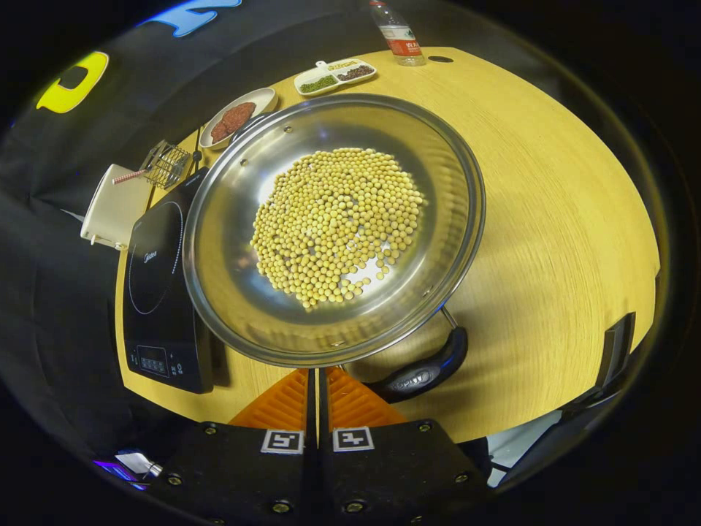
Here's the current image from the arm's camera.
Depth of point column 450, row 112 from the viewer?
23.9 centimetres
What is the direct line distance between point column 166, row 156 and point column 450, row 112?
58.4 centimetres
Please compute the straight-line distance between point column 456, row 375 and point column 491, row 317.
6.2 centimetres
Is the distance from the camera to point column 463, row 309 greater than the distance to point column 137, row 203?
no
Given point column 166, row 156 and point column 359, row 398, return the one farther from the camera.
point column 166, row 156
Estimate how far from the lens point column 456, row 375 is.
16.5 centimetres
For this image, is point column 491, row 317 less than 30 centimetres away from the camera?
yes
